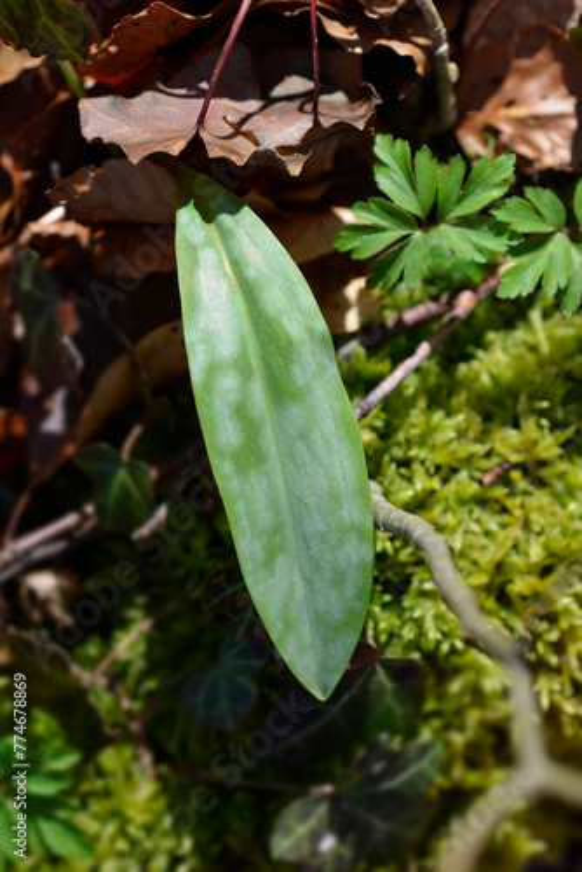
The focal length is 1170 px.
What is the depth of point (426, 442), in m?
0.25
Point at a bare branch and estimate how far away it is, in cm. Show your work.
Position in the image: (427, 346)
Edges: (356, 415), (497, 276)
Size in pixels = √((497 − 356)² + (415 − 276)²) = 198 px
Actual size ≈ 4.2 cm
Depth = focal length × actual size ÷ size in pixels = 1170 × 4.2 ÷ 198 = 24.8 cm
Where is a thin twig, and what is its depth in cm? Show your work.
Position in the image: (250, 782)
Edges: (162, 768), (333, 792)
Size in pixels = √((333 − 162)² + (792 − 768)²) = 173 px
Actual size ≈ 3.8 cm
Depth = focal length × actual size ÷ size in pixels = 1170 × 3.8 ÷ 173 = 25.7 cm
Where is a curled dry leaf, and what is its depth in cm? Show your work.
Position in the image: (227, 115)
Edges: (81, 119), (373, 105)
Size in pixels = √((373 − 81)² + (119 − 105)²) = 292 px
Actual size ≈ 5.7 cm
Depth = focal length × actual size ÷ size in pixels = 1170 × 5.7 ÷ 292 = 22.8 cm
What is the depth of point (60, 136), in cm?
25.5
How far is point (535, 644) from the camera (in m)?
0.24
